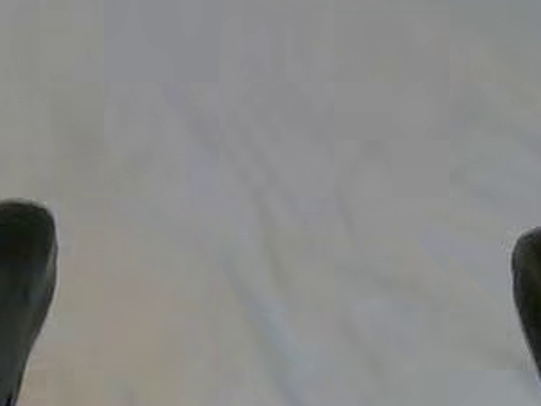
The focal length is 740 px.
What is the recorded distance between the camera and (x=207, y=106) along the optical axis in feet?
1.523

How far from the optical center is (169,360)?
0.322 meters

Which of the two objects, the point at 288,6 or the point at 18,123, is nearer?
the point at 18,123

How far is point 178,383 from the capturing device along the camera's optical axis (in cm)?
31.3

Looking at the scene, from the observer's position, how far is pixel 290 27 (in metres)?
0.539

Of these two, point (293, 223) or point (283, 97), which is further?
point (283, 97)

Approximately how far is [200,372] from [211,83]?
226 millimetres

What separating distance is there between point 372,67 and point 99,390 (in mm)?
294

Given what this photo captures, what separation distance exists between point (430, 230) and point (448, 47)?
18.7 centimetres

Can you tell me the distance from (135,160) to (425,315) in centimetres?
18.5

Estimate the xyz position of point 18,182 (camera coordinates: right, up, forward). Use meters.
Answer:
(-0.143, 0.012, 0.408)

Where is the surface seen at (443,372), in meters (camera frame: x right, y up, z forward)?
(0.073, -0.072, 0.322)

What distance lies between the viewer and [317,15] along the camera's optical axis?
0.553m

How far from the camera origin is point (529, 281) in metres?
0.103

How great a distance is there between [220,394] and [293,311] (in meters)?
0.055

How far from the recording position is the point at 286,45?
1.706 feet

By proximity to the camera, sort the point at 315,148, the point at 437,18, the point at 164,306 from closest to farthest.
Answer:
the point at 164,306
the point at 315,148
the point at 437,18

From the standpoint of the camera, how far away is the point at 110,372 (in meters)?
0.316

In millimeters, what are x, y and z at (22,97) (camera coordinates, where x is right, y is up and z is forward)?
(-163, 69, 469)

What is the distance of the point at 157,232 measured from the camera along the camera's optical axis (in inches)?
14.96

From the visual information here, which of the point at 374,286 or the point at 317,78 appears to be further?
the point at 317,78

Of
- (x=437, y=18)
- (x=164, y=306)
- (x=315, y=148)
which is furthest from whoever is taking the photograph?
(x=437, y=18)

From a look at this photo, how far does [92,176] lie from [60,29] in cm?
17.7
